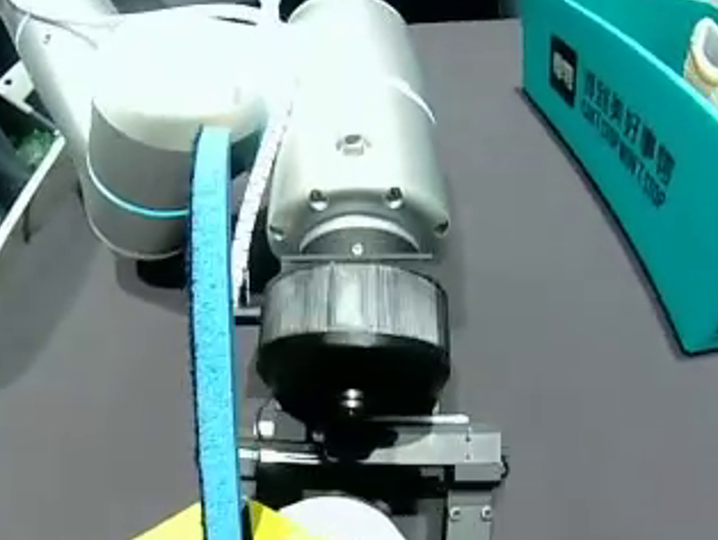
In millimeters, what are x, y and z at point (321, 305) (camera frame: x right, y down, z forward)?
(-11, 11, 147)

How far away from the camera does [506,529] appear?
0.217 metres

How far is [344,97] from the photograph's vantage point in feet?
0.785

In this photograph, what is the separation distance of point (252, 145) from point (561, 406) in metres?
0.232

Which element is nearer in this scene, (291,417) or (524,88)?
(291,417)

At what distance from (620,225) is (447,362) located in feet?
0.962

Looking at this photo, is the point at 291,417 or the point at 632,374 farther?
the point at 632,374

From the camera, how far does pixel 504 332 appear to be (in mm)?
304

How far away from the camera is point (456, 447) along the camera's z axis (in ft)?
0.607

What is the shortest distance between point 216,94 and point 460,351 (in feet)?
0.673

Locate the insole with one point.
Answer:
(213,376)

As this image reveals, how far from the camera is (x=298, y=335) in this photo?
0.145m

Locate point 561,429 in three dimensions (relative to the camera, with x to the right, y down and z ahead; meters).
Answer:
(0.122, 0.085, 0.254)

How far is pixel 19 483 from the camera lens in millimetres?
243

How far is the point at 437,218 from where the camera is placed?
0.760 feet

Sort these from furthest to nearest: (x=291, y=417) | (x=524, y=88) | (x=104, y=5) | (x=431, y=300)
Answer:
(x=524, y=88), (x=104, y=5), (x=291, y=417), (x=431, y=300)

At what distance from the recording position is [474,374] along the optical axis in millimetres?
285

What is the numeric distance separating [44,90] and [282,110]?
0.224 m
